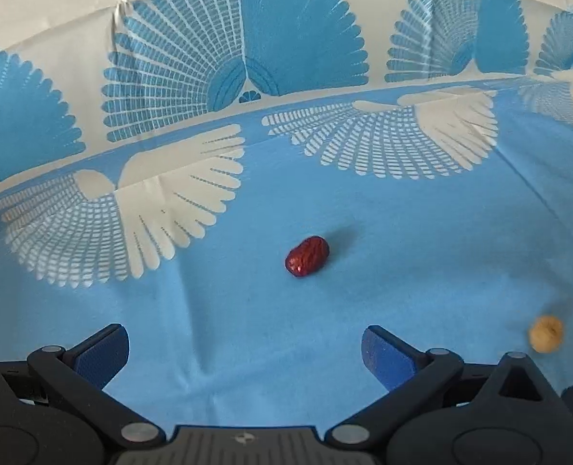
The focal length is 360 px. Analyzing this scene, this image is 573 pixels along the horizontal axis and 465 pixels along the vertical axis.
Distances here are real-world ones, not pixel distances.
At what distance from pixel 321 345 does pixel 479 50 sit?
41.8cm

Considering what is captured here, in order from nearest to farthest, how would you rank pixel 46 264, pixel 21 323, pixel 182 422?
pixel 182 422 → pixel 21 323 → pixel 46 264

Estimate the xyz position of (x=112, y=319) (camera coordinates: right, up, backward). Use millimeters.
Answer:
(-124, -63, -231)

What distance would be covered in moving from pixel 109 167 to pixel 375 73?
0.30 m

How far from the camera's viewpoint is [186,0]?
25.9 centimetres

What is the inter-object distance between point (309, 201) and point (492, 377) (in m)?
0.22

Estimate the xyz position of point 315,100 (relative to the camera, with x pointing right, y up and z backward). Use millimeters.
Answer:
(32, 137, -355)

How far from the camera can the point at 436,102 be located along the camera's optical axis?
0.36 meters

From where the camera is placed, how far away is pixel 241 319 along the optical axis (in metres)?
0.23

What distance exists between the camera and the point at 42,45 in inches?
9.10

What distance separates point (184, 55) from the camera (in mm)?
289

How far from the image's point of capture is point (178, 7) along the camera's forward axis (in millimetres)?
261

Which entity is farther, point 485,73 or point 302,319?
point 485,73

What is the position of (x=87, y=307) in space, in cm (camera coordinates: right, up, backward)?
(-15.0, -5.7, -23.8)

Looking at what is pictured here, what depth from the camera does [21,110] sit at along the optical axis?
10.02 inches

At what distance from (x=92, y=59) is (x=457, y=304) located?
0.35 metres

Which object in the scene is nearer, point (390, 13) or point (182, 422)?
point (182, 422)

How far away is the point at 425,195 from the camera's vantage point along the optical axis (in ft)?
0.92

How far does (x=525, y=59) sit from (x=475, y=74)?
0.410 ft

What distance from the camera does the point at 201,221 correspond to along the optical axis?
281mm

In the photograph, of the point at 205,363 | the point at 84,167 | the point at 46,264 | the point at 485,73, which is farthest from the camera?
the point at 485,73

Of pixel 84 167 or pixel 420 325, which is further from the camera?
pixel 84 167

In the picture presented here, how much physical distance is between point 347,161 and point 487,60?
0.945 feet
